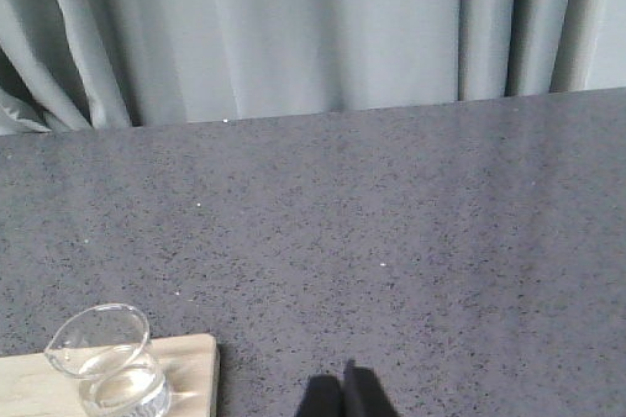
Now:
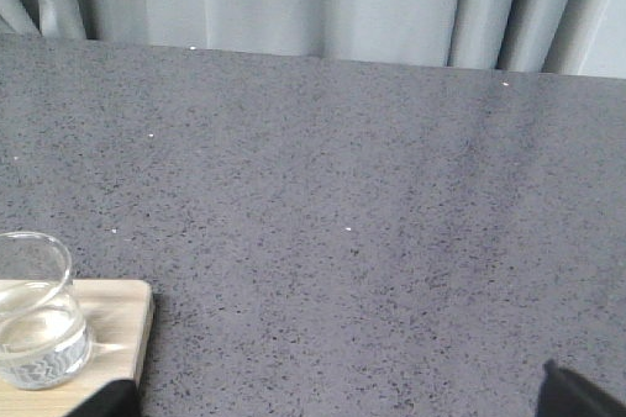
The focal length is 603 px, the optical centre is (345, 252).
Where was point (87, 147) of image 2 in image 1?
[145, 223]
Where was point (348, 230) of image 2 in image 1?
[383, 265]
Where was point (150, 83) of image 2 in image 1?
[192, 157]
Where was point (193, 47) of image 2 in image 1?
[226, 119]
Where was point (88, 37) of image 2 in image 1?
[134, 125]
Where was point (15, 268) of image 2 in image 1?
[103, 336]
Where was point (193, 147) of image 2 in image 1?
[236, 209]
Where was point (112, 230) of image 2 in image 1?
[176, 292]
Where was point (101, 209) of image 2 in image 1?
[164, 275]
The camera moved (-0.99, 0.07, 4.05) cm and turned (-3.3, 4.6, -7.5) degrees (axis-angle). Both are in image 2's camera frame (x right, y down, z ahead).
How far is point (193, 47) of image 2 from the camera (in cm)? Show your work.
Match in image 1: (226, 119)
Lens distortion: small
Without the rotation = (226, 119) rotated by (3.3, -4.6, 7.5) degrees = (194, 61)
Parallax in y = 61 - 47 = 14 px
Pixels from centre = 61 - 252 = -191 px
Depth = (focal length · move down - pixels from centre · move ahead) / parallax = (603 · 0.07 - (-191) · 4.05) / 14 = (42.21 - (-773.55)) / 14 = 815.76 / 14 = 58.3 cm
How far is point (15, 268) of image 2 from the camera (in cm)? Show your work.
Match in image 1: (103, 336)
Lens distortion: small
Without the rotation = (103, 336) rotated by (3.3, -4.6, 7.5) degrees = (39, 267)
Parallax in x = 39 - 15 = 24 px
Pixels from centre = 39 - 345 = -306 px
Depth = (focal length · move right - pixels from centre · move ahead) / parallax = (603 · (-0.99) - (-306) · 4.05) / 24 = (-596.97 - (-1239.3)) / 24 = 642.33 / 24 = 26.8 cm
